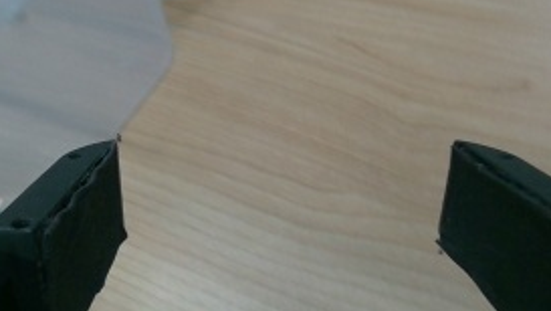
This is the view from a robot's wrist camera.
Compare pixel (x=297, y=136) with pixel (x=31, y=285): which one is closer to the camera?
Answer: Pixel (x=31, y=285)
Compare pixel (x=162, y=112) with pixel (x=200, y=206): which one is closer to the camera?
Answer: Pixel (x=200, y=206)
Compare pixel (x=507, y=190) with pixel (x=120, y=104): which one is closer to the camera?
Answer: Pixel (x=507, y=190)
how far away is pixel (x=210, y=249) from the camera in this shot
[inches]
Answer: ~7.0 inches
